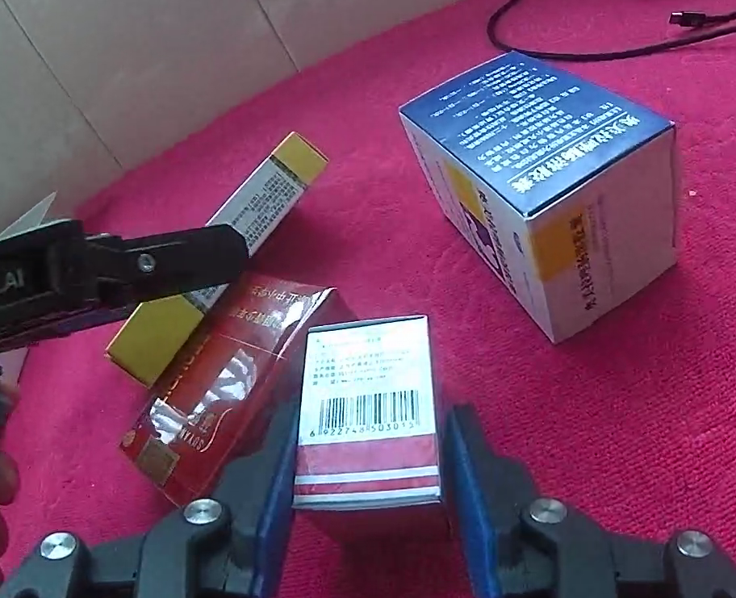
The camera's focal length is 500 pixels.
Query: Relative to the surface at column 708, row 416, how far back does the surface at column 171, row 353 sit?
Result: 6.2 centimeters
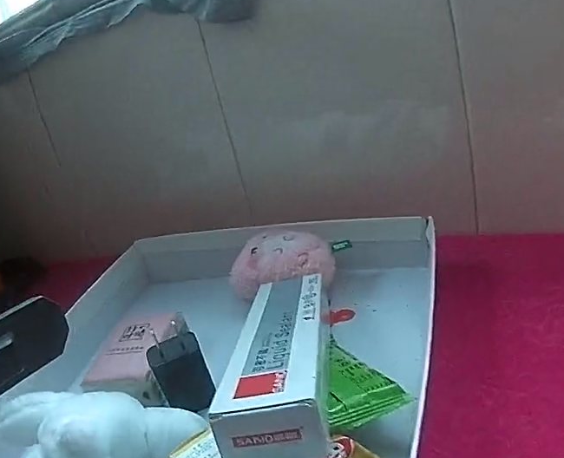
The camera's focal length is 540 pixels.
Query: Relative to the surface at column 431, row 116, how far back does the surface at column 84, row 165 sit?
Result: 11.6 centimeters
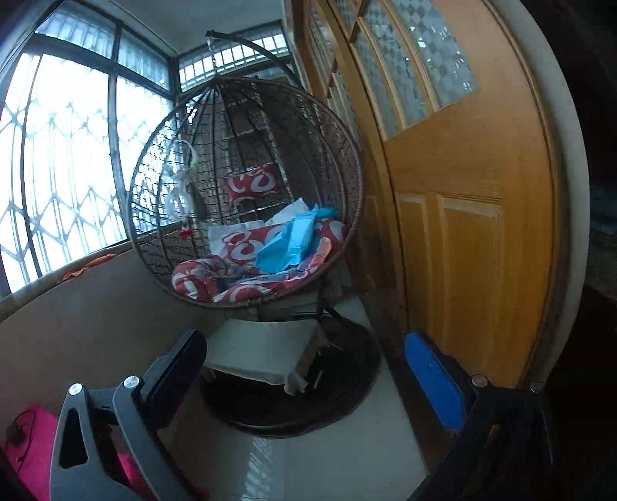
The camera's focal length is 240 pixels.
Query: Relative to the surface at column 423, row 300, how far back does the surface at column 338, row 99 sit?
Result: 31.8 centimeters
